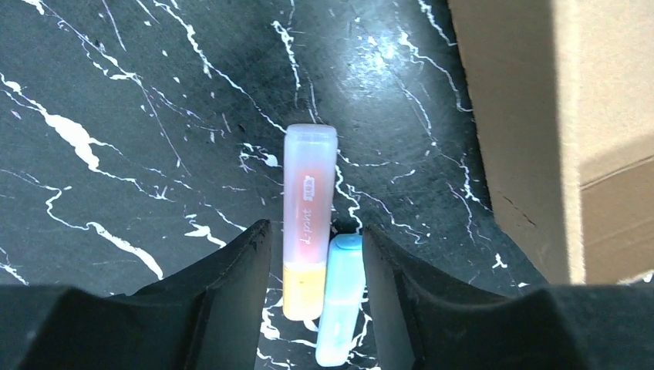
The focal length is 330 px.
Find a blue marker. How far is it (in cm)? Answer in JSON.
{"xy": [346, 277], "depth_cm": 18.3}
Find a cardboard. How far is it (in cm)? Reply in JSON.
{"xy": [557, 54], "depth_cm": 8.3}
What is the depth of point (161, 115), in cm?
14.2
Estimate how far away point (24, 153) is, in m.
0.145
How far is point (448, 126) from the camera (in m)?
0.160
